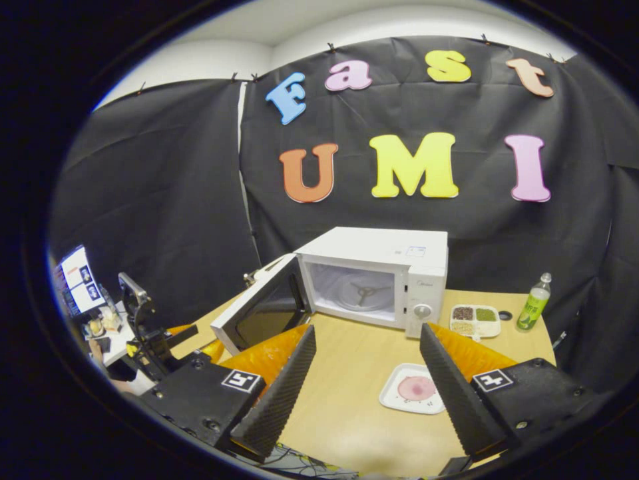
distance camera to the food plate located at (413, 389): 12.6 inches
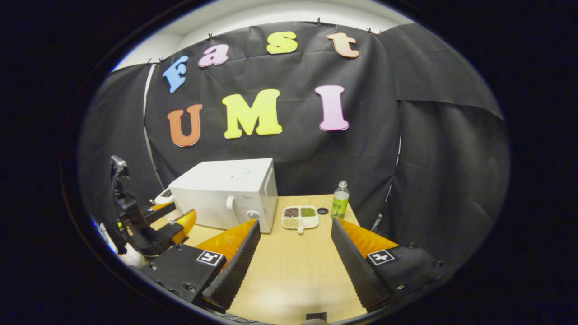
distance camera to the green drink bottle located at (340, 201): 20.1 inches
